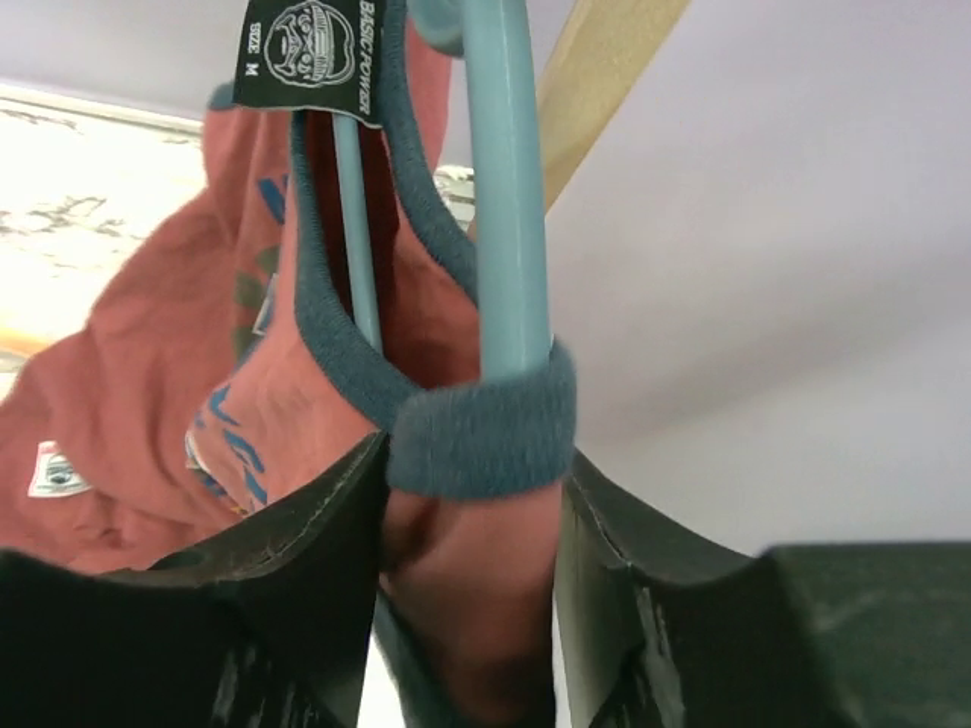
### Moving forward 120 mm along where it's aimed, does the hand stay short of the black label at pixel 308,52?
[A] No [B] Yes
A

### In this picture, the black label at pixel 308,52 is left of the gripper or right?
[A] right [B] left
B

